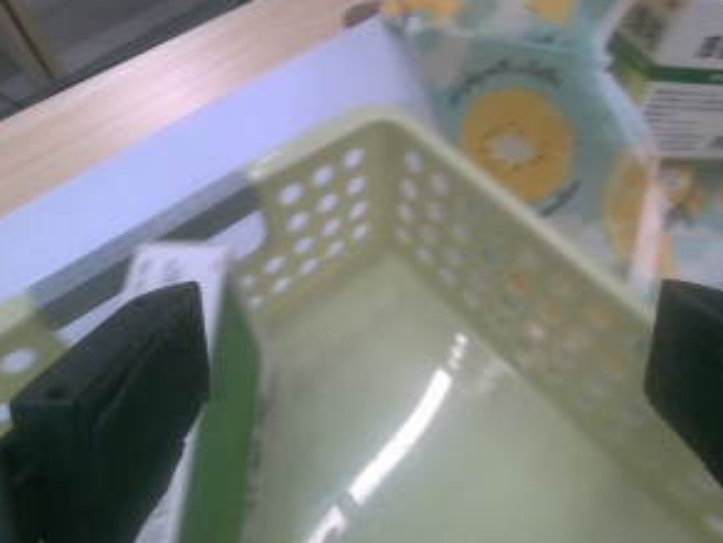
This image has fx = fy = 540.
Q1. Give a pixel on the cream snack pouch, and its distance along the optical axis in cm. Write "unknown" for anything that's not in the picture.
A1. unknown

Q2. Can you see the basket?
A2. yes

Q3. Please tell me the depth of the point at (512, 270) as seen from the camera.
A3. around 19.7cm

